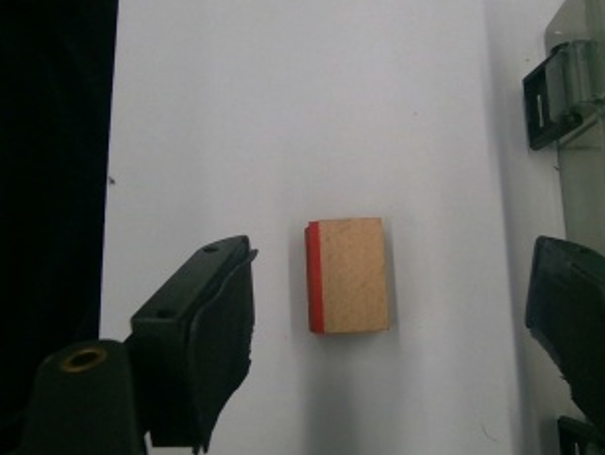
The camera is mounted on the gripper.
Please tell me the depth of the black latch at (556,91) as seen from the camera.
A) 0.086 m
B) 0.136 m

B

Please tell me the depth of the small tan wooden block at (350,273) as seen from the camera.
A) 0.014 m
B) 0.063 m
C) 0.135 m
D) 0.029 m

C

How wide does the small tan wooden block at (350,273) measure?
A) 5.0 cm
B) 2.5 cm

B

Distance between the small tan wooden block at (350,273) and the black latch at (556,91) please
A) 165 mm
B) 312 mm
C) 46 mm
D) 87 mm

D

